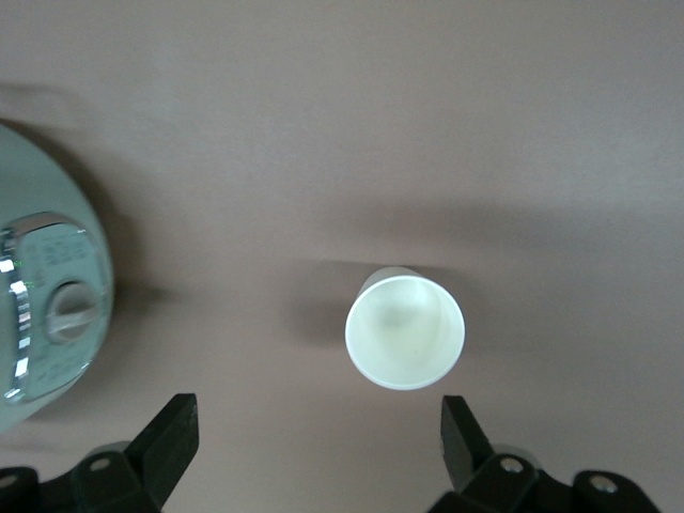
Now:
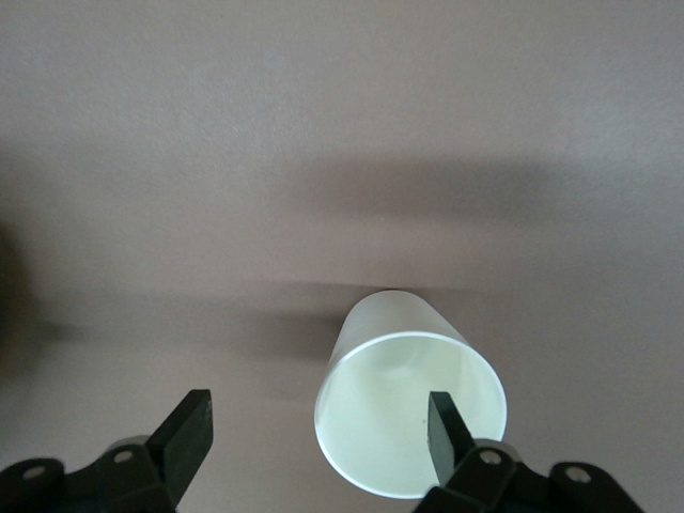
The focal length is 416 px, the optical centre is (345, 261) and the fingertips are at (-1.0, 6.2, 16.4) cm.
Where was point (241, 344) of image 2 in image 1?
[288, 305]
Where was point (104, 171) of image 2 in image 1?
[201, 183]
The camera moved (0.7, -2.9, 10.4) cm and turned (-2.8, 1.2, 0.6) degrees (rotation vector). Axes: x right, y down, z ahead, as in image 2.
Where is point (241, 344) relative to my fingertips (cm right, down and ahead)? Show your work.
Match in image 1: (288, 305)
Lens distortion: small
Corrected for the turn = (288, 305) rotated by (2.8, -1.2, -0.6) degrees = (280, 285)
Parallax in y = 285 - 344 = -59 px
Pixels from centre = 285 - 261 = 24 px
Depth = (focal length · move down - pixels from centre · move ahead) / parallax = (416 · (-2.9) - 24 · 10.4) / (-59) = (-1206.4 - 249.6) / (-59) = -1456 / (-59) = 24.7 cm
Right of the camera = (x - centre x) · depth / focal length = (241 - 345) · 24.7 / 416 = -6.2 cm
Down from the camera = (y - centre y) · depth / focal length = (344 - 261) · 24.7 / 416 = 4.9 cm
Offset = (right, down, depth) - fingertips = (-6.2, 4.9, 24.7) - (-1.0, 6.2, 16.4) = (-5.2, -1.3, 8.3) cm
Between the fingers? no
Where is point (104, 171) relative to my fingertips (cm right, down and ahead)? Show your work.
Match in image 1: (201, 183)
Lens distortion: small
Corrected for the turn = (201, 183) rotated by (2.8, -1.2, -0.6) degrees = (189, 163)
Parallax in x = 189 - 104 = 85 px
Pixels from centre = 189 - 345 = -156 px
Depth = (focal length · move right - pixels from centre · move ahead) / parallax = (416 · 0.7 - (-156) · 10.4) / 85 = (291.2 - (-1622.4)) / 85 = 1913.6 / 85 = 22.5 cm
Right of the camera ≈ -13.2 cm
Down from the camera ≈ -4.9 cm
Offset = (right, down, depth) - fingertips = (-13.2, -4.9, 22.5) - (-1.0, 6.2, 16.4) = (-12.2, -11.1, 6.1) cm
Between the fingers? no
